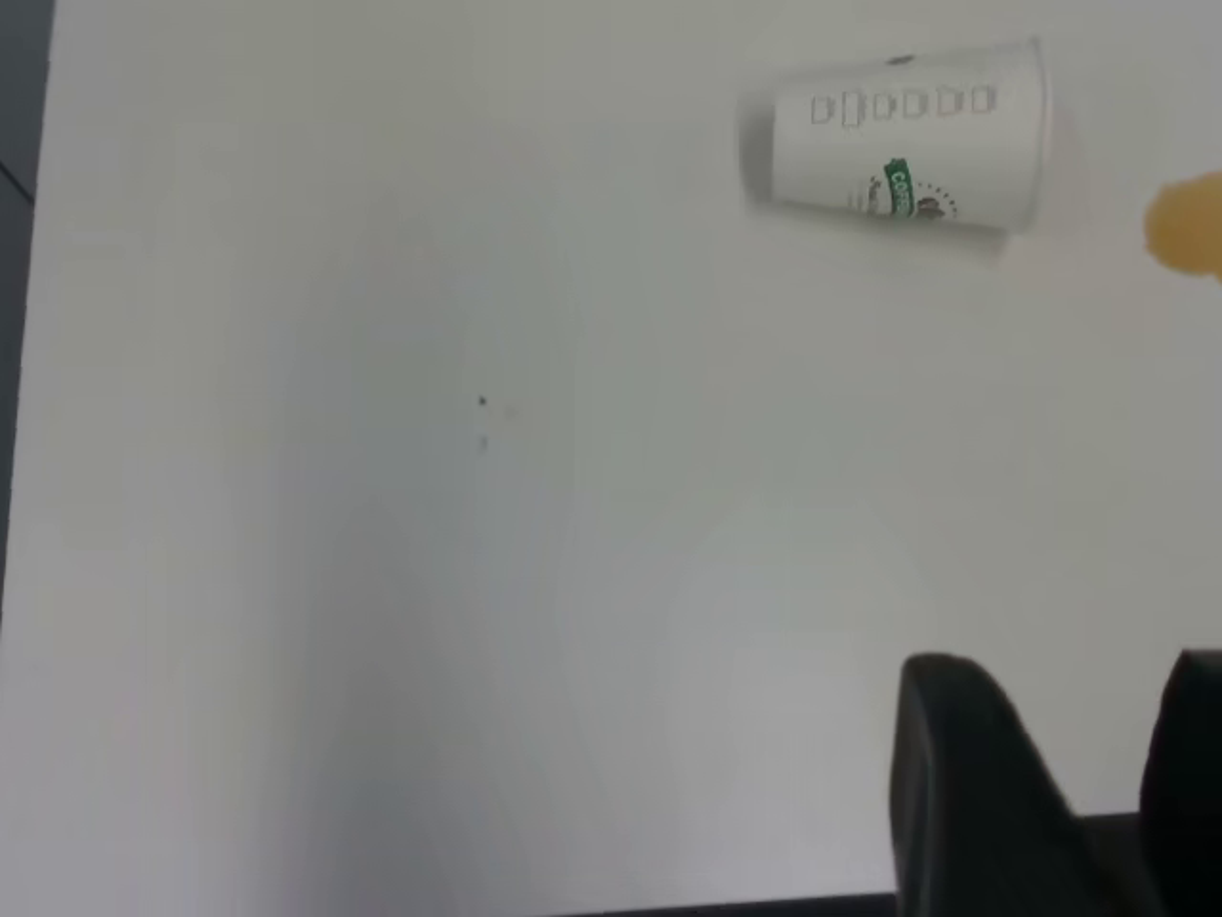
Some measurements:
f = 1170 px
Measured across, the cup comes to 74 millimetres.
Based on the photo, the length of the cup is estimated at 123 millimetres.
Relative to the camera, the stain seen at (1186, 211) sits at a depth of 589 millimetres.
